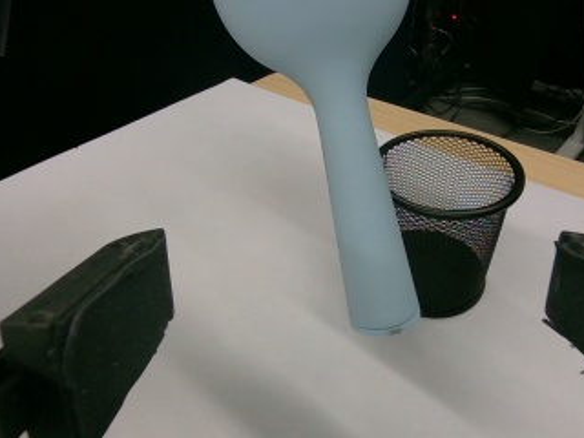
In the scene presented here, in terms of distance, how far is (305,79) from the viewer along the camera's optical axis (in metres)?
0.15

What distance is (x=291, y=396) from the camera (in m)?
0.24

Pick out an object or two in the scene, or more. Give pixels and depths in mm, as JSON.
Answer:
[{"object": "cup", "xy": [451, 219], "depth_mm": 205}, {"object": "brush handle", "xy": [360, 208], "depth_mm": 155}]

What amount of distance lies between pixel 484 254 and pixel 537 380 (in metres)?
0.08

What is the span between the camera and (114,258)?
2.96 inches

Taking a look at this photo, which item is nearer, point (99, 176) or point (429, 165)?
point (429, 165)

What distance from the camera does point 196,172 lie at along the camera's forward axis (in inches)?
16.95

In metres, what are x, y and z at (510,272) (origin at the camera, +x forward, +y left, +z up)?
(0.288, -0.165, -0.041)

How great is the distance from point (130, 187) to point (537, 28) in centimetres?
149.4

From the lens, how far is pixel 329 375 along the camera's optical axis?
24.7cm

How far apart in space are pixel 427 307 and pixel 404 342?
0.093 feet

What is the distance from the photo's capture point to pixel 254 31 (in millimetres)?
141

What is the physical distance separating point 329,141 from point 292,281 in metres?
0.17

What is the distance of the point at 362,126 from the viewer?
0.500ft

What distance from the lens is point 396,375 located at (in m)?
0.24

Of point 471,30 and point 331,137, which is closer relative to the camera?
point 331,137

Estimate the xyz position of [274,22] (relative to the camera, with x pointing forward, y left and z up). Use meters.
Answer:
(0.135, 0.006, 0.067)
